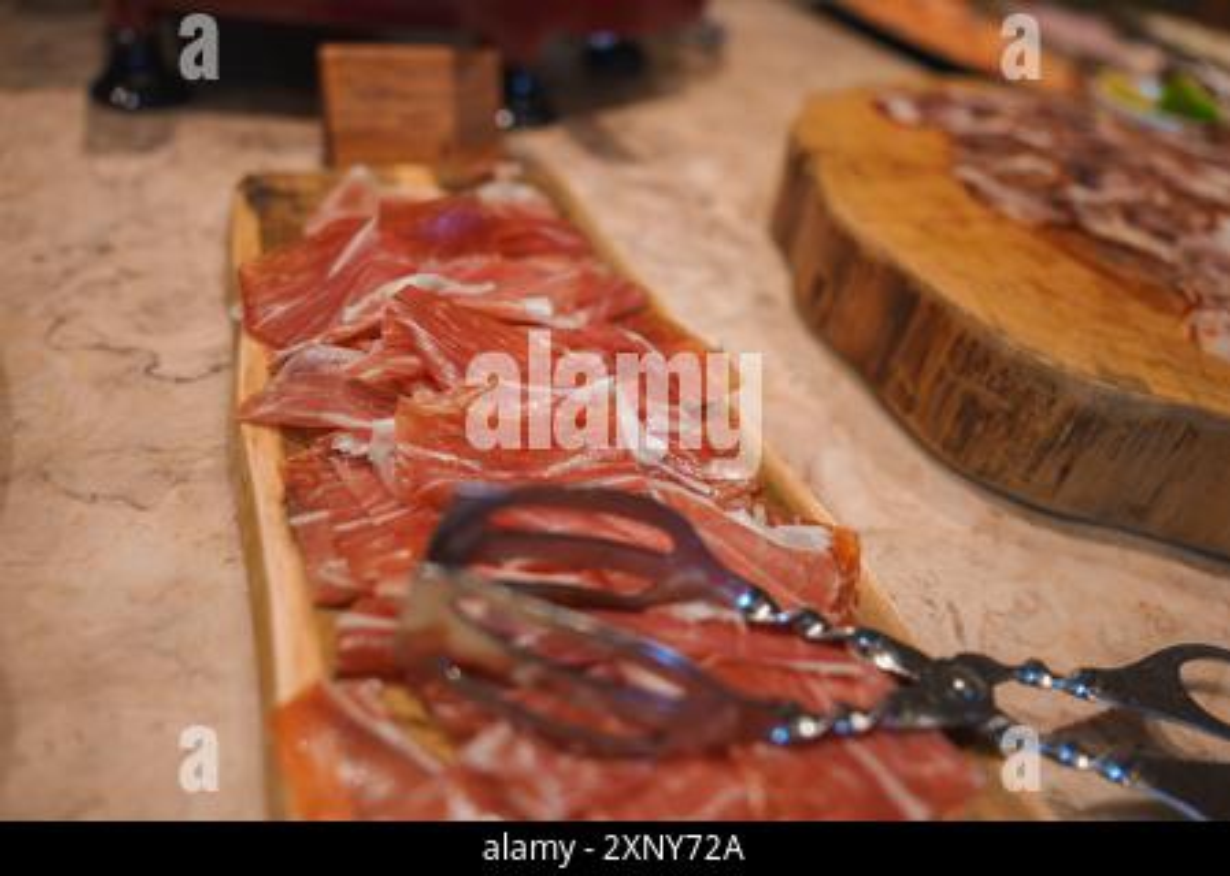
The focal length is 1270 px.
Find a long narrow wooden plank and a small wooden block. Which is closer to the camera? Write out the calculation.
Long narrow wooden plank: pixel (269, 513), depth ≈ 34.5 cm
Small wooden block: pixel (409, 105), depth ≈ 54.8 cm
Comparison: 34.5 < 54.8
Closer to the camera: long narrow wooden plank
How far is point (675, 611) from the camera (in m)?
0.32
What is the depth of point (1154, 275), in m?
0.47
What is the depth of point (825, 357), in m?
0.52
